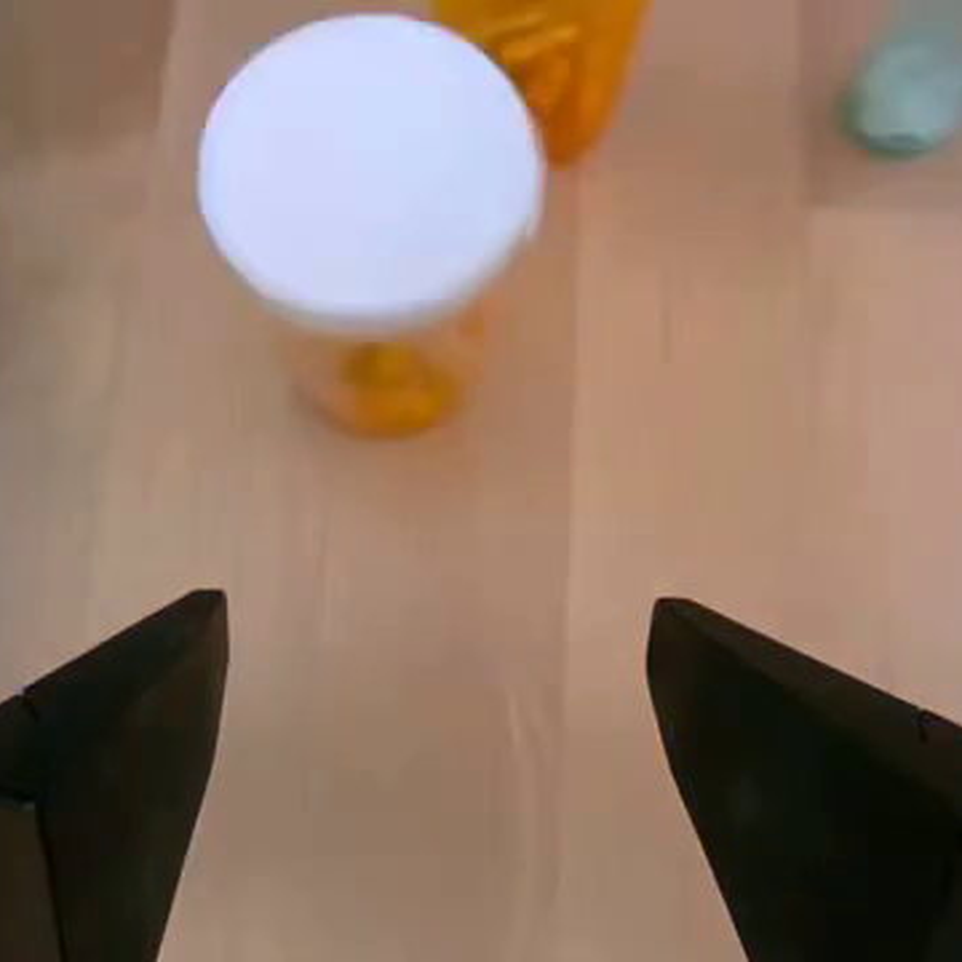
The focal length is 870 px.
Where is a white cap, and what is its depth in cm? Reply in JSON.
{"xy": [370, 145], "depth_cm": 11.8}
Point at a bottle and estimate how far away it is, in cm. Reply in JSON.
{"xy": [559, 41], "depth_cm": 15.4}
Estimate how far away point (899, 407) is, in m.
0.170
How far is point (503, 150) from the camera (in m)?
0.116
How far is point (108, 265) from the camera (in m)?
0.187
